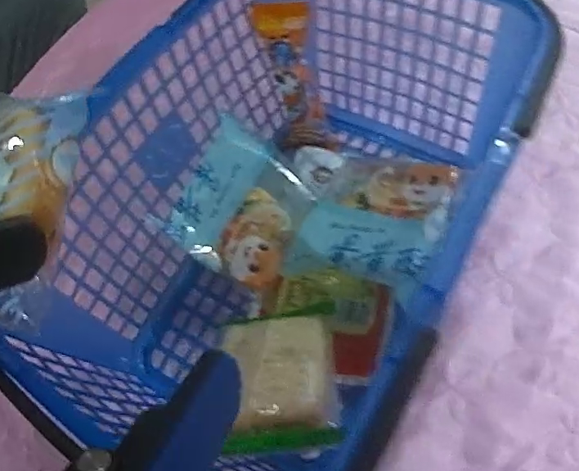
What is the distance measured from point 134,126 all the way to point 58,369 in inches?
4.66

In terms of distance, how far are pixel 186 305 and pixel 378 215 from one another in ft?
0.430

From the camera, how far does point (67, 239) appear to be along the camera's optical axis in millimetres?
225

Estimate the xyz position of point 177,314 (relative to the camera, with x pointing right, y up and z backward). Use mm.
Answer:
(-69, -47, -296)

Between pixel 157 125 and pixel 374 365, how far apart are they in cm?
16.5

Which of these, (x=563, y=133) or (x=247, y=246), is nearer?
(x=247, y=246)

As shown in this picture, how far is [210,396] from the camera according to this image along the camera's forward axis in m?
0.102

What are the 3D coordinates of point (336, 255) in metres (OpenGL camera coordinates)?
(0.023, -0.009, -0.242)

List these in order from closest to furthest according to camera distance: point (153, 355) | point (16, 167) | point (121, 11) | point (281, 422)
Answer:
point (16, 167), point (281, 422), point (153, 355), point (121, 11)

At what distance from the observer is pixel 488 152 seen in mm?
164

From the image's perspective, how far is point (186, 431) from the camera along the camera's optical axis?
3.56 inches

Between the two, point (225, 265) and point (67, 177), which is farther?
point (225, 265)

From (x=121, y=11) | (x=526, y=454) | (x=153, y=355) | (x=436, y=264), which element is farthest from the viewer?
(x=121, y=11)

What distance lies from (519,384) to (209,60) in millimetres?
242

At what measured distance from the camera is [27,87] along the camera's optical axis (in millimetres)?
436

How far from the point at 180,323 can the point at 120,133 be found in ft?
0.388

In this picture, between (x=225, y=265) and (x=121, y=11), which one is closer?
(x=225, y=265)

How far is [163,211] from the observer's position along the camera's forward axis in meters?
0.277

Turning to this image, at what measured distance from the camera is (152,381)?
27.7cm

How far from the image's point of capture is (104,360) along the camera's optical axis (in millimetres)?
253

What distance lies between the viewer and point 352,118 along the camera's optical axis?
33.1cm

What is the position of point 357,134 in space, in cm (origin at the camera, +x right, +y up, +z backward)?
(4.5, 6.8, -33.0)

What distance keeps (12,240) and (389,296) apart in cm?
19.2
